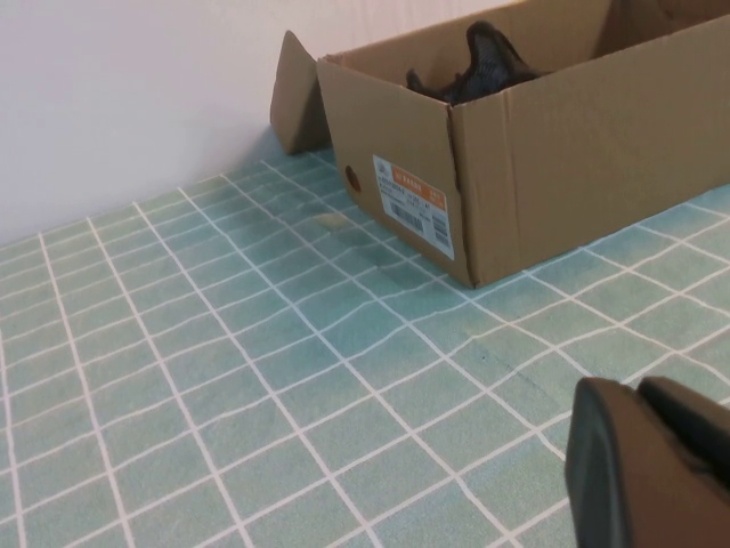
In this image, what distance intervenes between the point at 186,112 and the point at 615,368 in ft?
1.699

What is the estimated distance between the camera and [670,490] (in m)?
0.075

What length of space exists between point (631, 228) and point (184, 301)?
327 millimetres

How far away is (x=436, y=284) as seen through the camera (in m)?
0.469

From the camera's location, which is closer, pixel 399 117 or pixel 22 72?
pixel 399 117

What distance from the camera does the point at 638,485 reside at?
75mm

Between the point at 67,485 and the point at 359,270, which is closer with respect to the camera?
the point at 67,485

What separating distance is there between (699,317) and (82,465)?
35.1cm

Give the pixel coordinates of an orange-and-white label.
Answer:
(413, 203)

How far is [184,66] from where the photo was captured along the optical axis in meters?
0.694

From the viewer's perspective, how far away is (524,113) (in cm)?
41.7

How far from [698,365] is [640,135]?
183 millimetres

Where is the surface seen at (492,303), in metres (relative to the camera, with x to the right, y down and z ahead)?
(0.084, 0.013, 0.438)

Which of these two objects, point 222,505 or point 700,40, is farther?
point 700,40

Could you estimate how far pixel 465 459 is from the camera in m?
0.331

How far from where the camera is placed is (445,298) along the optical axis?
0.453 m

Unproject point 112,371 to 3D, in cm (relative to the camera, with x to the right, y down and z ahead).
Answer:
(-16.4, 5.8, 45.7)

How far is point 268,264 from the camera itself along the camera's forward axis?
1.784 ft
